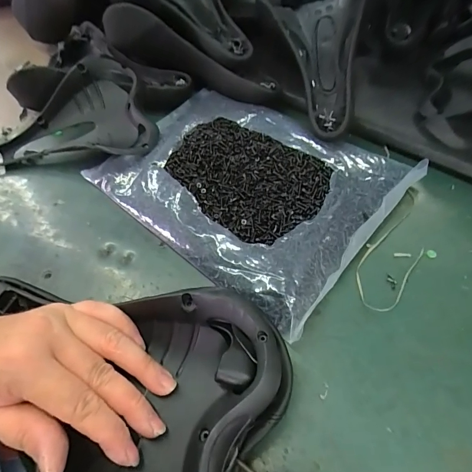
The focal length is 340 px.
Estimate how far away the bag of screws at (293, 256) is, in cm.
36.1
